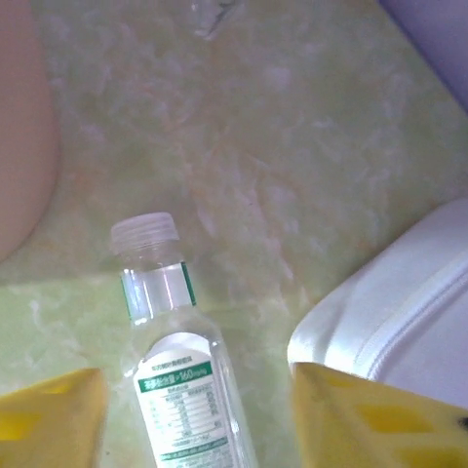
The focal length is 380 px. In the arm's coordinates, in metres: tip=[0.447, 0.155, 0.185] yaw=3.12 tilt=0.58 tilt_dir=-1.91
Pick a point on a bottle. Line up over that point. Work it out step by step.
Bottle: pixel (179, 370)
Going straight down, the gripper lands at: (150, 324)
Offset right in the picture ≈ 0.013 m
Offset up in the picture ≈ -0.023 m
Picture right, in the arm's axes = (cos(yaw), sin(yaw)) = (cos(3.12), sin(3.12)) = (-1.000, 0.022)
Picture up, in the arm's axes = (-sin(yaw), cos(yaw)) = (-0.022, -1.000)
Move = offset right · picture right + offset up · picture up = 0.013 · (-1.000, 0.022) + (-0.023) · (-0.022, -1.000) = (-0.012, 0.023) m
New position = tip + move = (0.447, 0.155) + (-0.012, 0.023) = (0.435, 0.178) m
Length of the move = √((-0.012)² + 0.023²) = 0.026 m
Lined up to begin with (within 0.02 m)? 0.026 ≥ 0.02, so no
